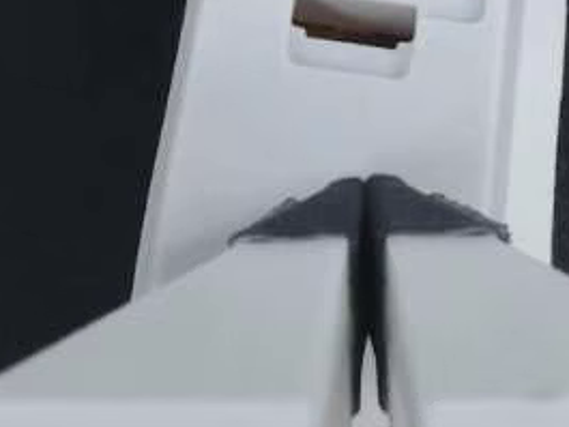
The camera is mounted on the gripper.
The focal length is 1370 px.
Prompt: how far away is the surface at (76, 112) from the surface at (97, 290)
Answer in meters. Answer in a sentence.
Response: Taking depth into account, the surface at (97, 290) and the surface at (76, 112) are 0.025 m apart.

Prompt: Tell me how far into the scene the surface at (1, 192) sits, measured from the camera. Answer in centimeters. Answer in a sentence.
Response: The surface at (1, 192) sits 19.2 cm from the camera.

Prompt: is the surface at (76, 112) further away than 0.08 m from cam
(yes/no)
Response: Yes.

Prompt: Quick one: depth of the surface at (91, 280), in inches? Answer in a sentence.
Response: The surface at (91, 280) is at a depth of 7.5 in.

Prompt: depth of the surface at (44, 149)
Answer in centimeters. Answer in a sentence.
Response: In camera coordinates, the surface at (44, 149) has a depth of 19.3 cm.

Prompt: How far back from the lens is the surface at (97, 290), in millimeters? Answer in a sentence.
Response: From where the picture was taken, the surface at (97, 290) is about 190 mm away.

